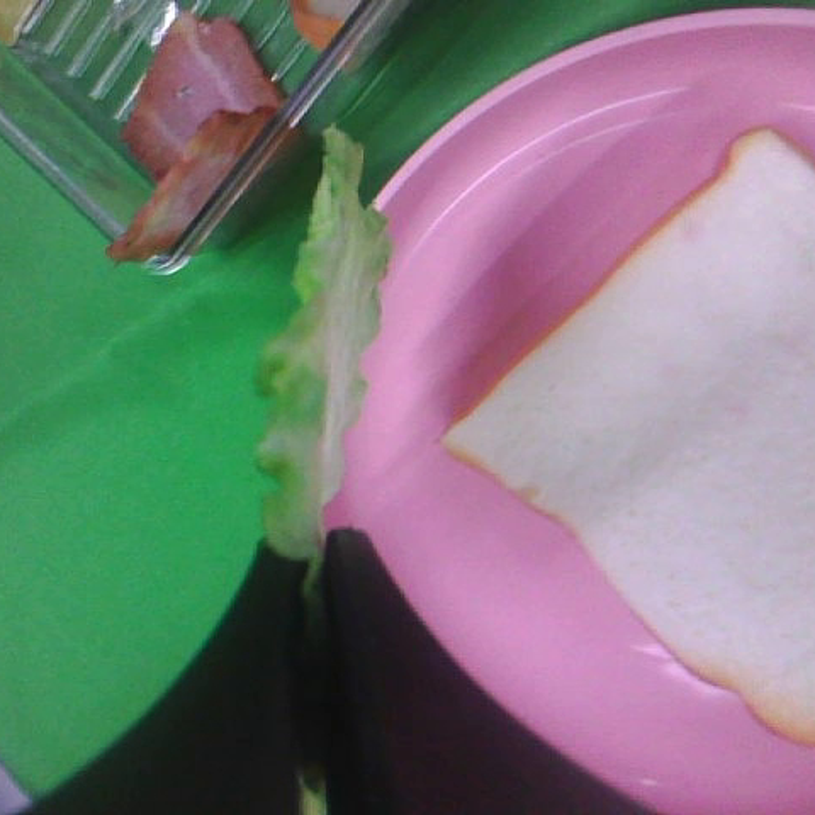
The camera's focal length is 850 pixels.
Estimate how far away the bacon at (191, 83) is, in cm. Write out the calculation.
True size ~ 4.3 cm
Endpoints: (126, 124), (248, 48)
Size in pixels = sqrt((248 - 126)**2 + (124 - 48)**2) = 144 px
Distance from the camera = focal length * true size / size in pixels = 850 * 4.3 / 144 = 25.4 cm
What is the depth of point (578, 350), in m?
0.21
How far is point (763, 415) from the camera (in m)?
0.20
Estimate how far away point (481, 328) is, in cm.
23.1
